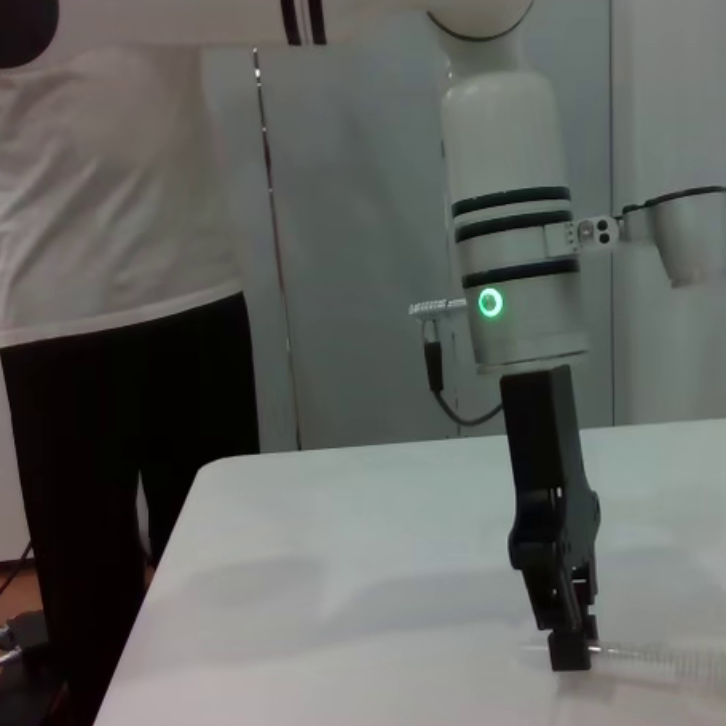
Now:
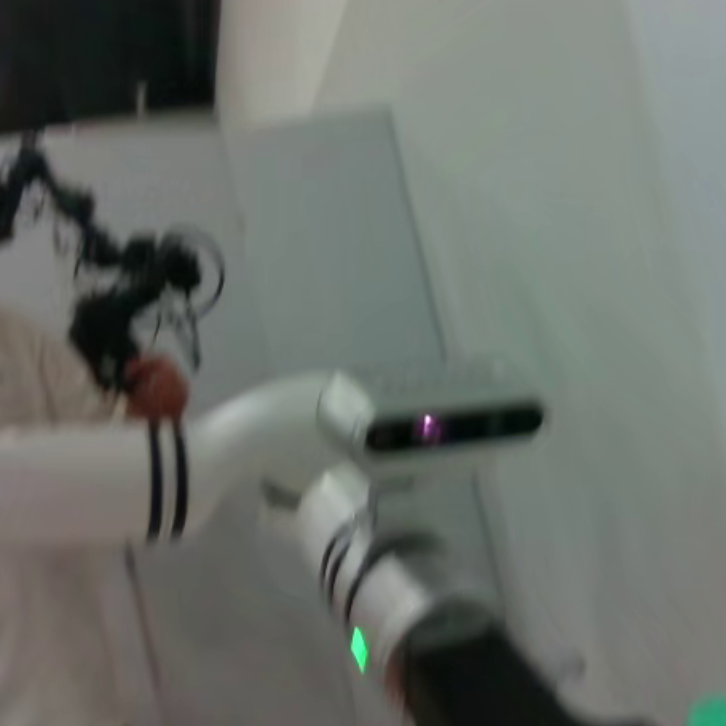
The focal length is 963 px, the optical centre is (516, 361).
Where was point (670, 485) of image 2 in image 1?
out of view
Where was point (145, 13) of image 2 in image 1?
out of view
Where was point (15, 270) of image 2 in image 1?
out of view
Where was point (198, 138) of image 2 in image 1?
out of view
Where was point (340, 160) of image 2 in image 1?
out of view
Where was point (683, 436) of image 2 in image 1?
out of view
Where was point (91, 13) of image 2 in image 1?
out of view
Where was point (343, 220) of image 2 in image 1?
out of view
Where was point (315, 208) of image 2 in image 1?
out of view
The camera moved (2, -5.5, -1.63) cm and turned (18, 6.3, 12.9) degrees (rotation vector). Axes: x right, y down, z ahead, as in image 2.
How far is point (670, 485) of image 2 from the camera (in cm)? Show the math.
Same point in image 1: out of view, so can't triangulate
Depth by eye ≈ 111.0 cm
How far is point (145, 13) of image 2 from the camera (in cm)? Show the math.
Same point in image 1: out of view, so can't triangulate
Depth by eye ≈ 477.8 cm
